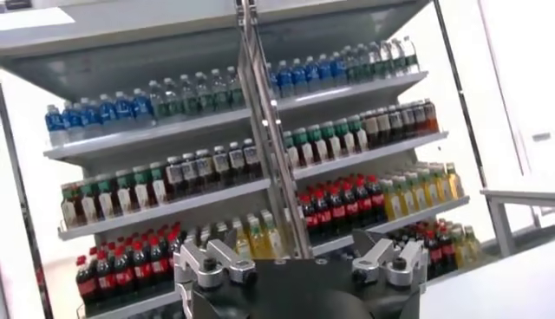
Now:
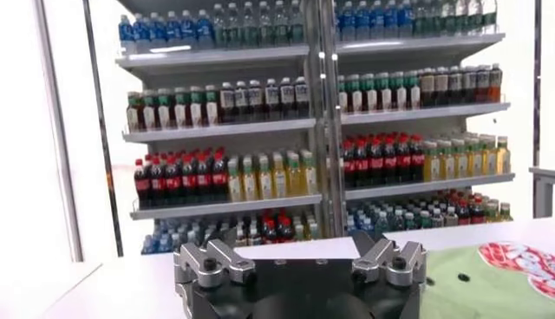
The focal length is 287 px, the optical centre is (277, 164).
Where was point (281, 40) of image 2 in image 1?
[223, 106]
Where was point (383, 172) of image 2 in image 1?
[347, 220]
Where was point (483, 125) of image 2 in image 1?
[431, 153]
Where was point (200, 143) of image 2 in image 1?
[152, 224]
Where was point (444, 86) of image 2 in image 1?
[386, 125]
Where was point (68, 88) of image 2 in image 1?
out of view
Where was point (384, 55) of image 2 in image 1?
[326, 104]
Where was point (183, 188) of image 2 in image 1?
[136, 280]
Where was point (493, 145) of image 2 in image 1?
[443, 172]
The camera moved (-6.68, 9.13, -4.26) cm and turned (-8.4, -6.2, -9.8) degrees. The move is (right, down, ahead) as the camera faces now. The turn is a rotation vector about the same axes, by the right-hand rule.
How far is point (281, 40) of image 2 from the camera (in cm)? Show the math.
In image 1: (223, 106)
Lens distortion: small
Corrected for the turn = (223, 106) rotated by (8.4, 6.2, 9.8) degrees = (267, 56)
Shift in y = 56 − 40 = 16 px
Pixels from centre = 56 − 164 = -108 px
Depth = (focal length × move down − pixels from centre × move ahead) / shift = (287 × 9.13 − (-108) × (-4.26)) / 16 = (2620.31 − 460.08) / 16 = 2160.23 / 16 = 135.0 cm
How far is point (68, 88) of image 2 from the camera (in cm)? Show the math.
In image 1: out of view, so can't triangulate
Depth by eye ≈ 181.0 cm
